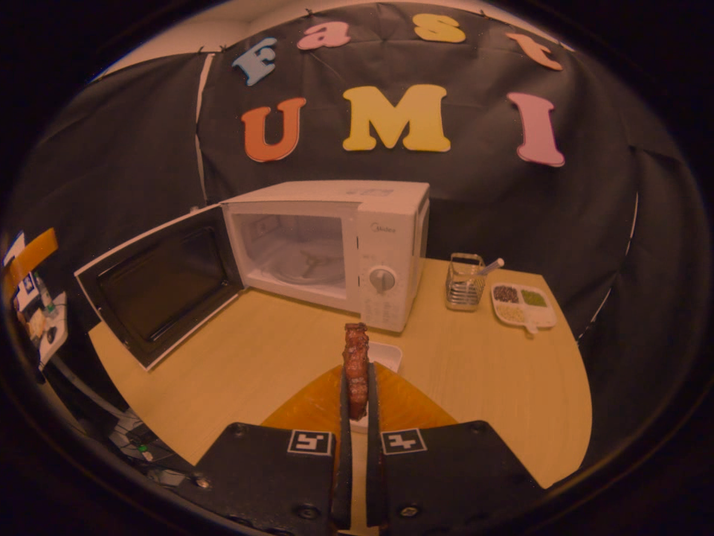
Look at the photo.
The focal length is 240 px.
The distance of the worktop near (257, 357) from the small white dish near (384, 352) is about 223 millimeters.
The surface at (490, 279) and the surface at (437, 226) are 256 millimeters apart.
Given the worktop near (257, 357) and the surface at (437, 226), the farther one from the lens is the surface at (437, 226).
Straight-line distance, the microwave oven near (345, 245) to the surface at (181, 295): 363 millimeters.
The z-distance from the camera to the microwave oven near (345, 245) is 401 millimeters.
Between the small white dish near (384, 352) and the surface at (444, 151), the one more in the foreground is the small white dish near (384, 352).
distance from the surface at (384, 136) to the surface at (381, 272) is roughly 572 millimeters
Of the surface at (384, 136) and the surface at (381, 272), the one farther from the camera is the surface at (384, 136).
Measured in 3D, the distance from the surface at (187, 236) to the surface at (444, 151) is 722 millimeters.
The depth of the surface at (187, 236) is 389 millimeters.
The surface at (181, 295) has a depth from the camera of 398 millimeters.
